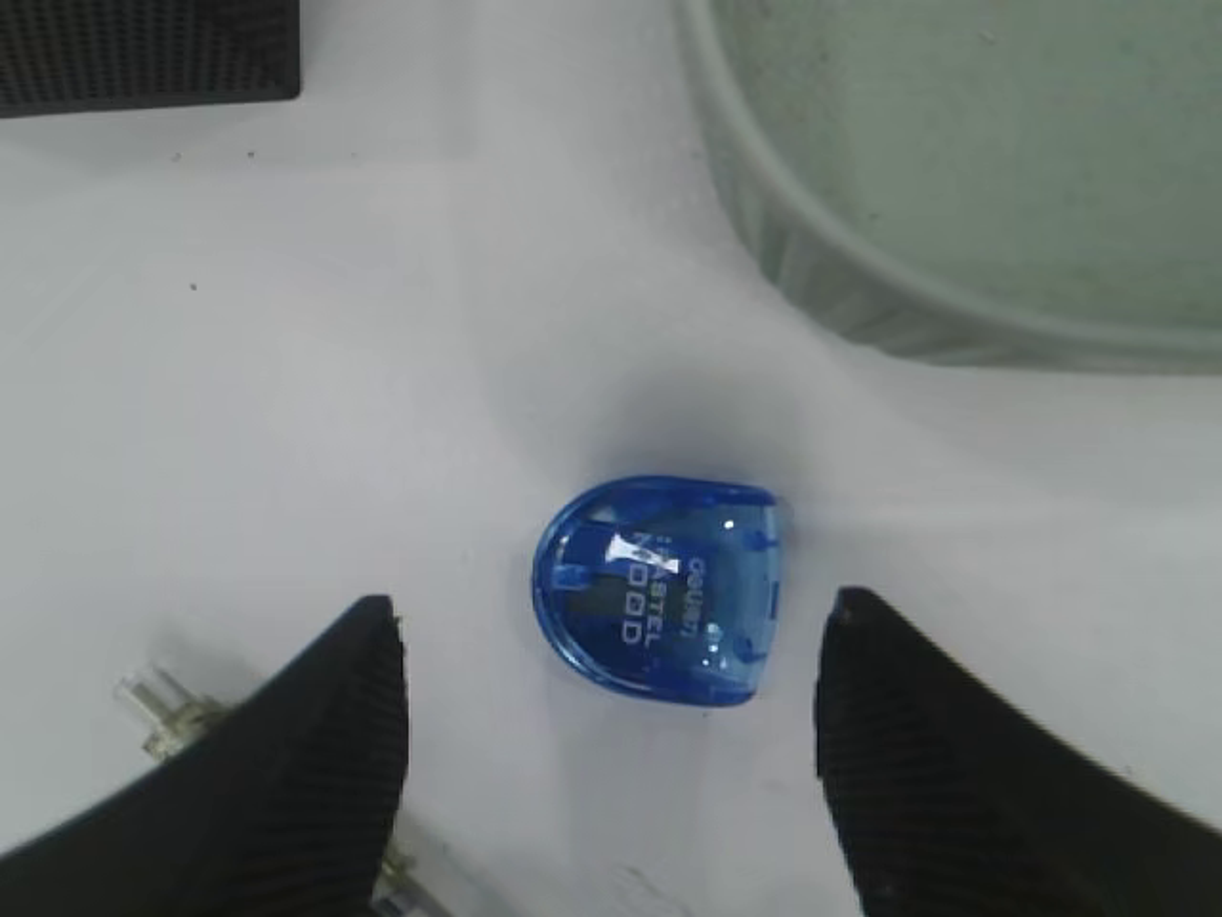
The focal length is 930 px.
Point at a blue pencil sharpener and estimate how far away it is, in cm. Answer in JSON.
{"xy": [655, 583], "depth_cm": 15.1}
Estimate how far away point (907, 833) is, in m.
0.09
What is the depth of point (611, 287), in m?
0.17
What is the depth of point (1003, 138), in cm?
16.3
